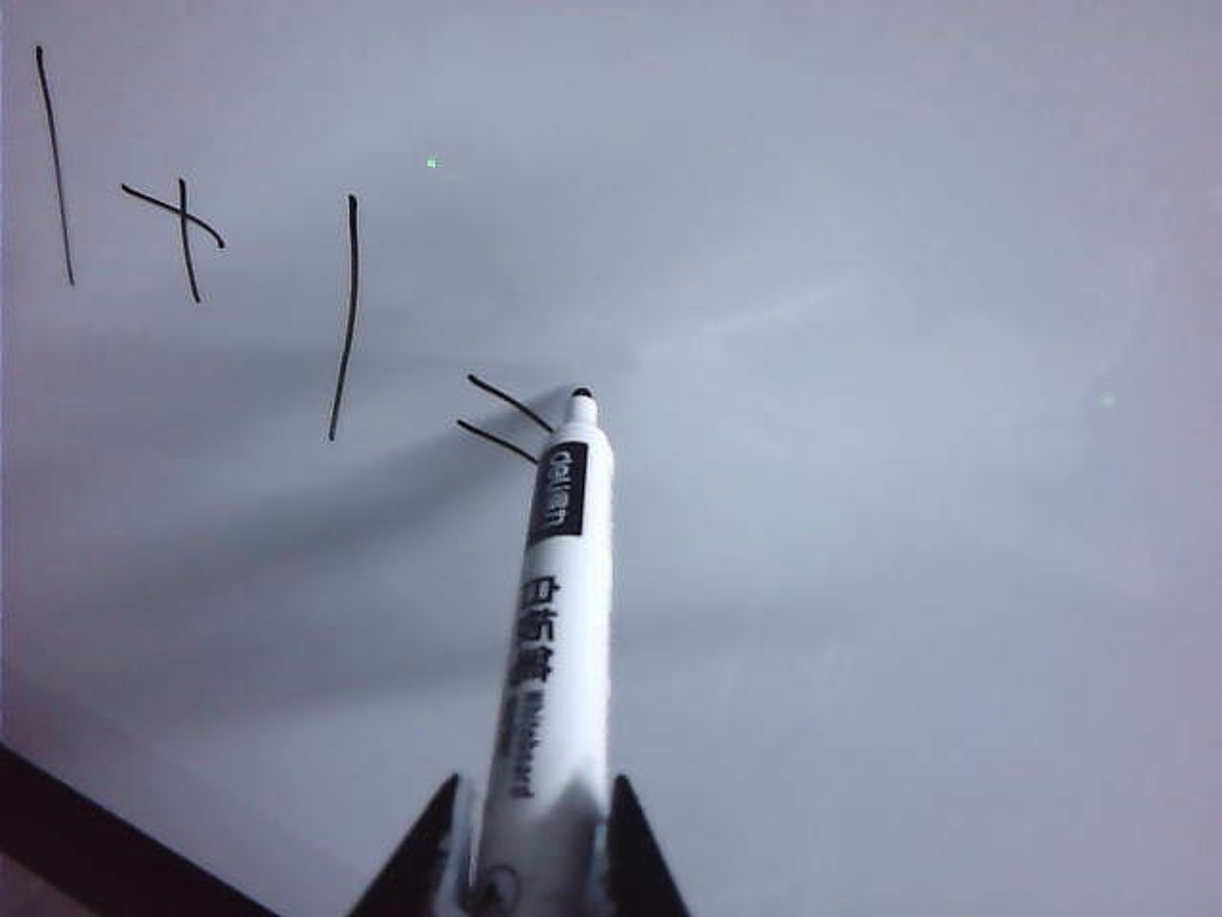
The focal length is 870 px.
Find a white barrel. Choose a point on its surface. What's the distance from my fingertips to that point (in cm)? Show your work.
Where the fingertips would meet: pixel (540, 794), depth ~ 9.6 cm
White barrel: pixel (545, 807), depth ~ 9.7 cm
Ahead = object depth - fingertip depth = 9.7 - 9.6 = 0.1 cm
Right of the fingertips ~ 0.0 cm
Down from the fingertips ~ 0.2 cm
Straight-line distance = sqrt(ahead**2 + right**2 + down**2) = sqrt(0.1**2 + 0.0**2 + 0.2**2) = 0.2 cm
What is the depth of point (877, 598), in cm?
19.6
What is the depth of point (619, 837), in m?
0.090
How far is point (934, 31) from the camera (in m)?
0.143
